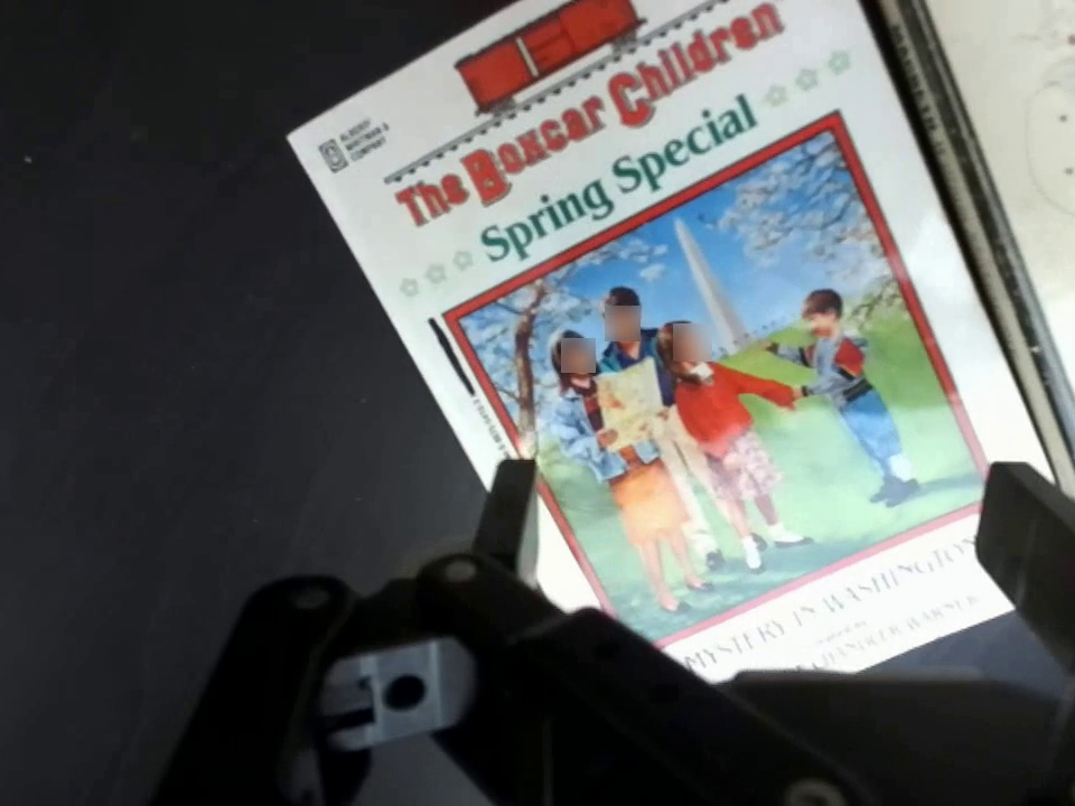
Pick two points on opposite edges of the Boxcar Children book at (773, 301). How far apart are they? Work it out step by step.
True size ≈ 13.9 cm
Edges: (456, 431), (950, 229)
Size in pixels = √((950 - 456)² + (431 - 229)²) = 534 px
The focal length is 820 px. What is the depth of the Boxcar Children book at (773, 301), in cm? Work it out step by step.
Depth = focal length · true size / size in pixels = 820 · 13.9 / 534 = 21.3 cm
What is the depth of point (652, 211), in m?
0.21
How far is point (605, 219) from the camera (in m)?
0.21
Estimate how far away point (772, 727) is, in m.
0.08
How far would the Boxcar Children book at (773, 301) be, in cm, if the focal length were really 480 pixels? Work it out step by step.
Depth = focal length · true size / size in pixels = 480 · 13.9 / 534 = 12.5 cm
